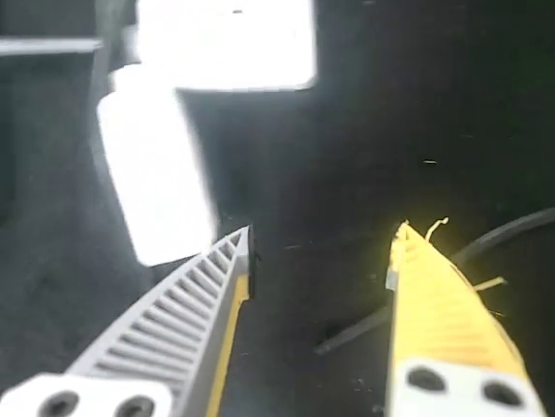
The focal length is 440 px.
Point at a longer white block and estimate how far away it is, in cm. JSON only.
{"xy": [154, 176], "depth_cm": 12.3}
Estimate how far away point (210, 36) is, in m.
0.126
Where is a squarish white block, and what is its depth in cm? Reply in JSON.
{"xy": [228, 33], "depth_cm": 12.6}
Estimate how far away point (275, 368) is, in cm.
15.6
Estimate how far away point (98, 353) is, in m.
0.081
